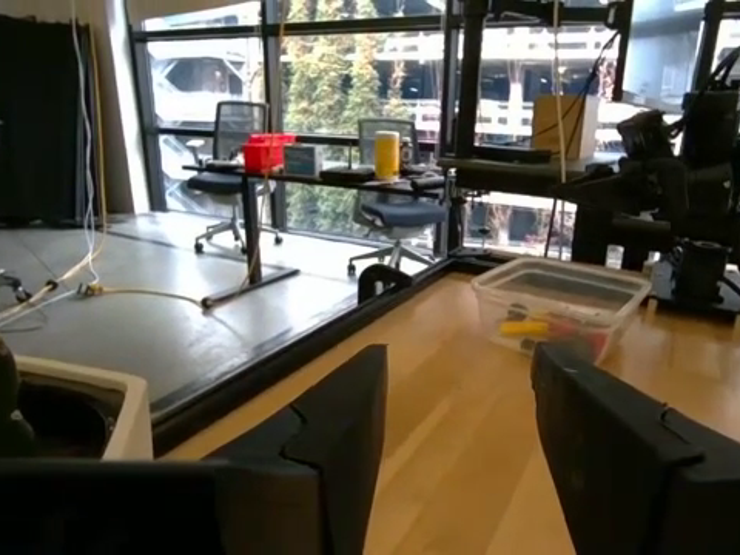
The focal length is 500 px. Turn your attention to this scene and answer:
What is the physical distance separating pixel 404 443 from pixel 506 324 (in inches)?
8.76

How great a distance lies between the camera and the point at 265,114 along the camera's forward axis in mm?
3979

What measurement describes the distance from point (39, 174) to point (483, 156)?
13.504 feet

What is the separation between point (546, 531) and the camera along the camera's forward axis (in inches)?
12.18

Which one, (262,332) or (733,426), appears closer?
(733,426)

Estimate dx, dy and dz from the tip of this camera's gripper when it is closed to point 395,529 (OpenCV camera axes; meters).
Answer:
(-0.004, 0.140, 0.206)

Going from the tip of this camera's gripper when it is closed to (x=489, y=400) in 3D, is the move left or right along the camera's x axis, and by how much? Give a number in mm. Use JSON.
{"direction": "right", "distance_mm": 92}

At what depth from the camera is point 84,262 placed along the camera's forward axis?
3.647 metres

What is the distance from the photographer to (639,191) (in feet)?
1.872

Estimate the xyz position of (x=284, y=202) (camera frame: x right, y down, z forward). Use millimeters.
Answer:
(-730, -647, 4416)

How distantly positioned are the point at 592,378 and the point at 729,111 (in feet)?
2.050

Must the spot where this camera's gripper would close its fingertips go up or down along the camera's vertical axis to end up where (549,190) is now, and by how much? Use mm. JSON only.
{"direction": "up", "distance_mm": 205}

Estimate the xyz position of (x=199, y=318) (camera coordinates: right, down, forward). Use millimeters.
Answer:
(-920, 223, 2807)

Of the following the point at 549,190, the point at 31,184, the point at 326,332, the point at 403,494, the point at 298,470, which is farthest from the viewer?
the point at 31,184

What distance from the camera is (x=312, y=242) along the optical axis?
4.283 m

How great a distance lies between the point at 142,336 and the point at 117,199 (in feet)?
8.509

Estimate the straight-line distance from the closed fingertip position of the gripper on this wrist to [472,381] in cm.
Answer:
40.4

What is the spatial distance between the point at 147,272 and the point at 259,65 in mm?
1810

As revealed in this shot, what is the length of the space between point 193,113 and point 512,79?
285.0 centimetres

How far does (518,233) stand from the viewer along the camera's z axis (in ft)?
9.470

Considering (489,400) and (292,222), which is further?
(292,222)

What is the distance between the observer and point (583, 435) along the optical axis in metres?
0.077

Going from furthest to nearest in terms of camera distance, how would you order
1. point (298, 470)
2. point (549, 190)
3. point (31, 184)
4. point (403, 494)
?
point (31, 184) > point (549, 190) > point (403, 494) > point (298, 470)

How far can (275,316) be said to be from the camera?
2836 millimetres

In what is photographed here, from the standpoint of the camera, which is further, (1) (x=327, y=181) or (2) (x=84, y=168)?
(2) (x=84, y=168)

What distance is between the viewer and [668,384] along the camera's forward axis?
47.6cm

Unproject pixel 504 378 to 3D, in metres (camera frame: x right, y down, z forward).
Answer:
(0.138, 0.103, 0.497)
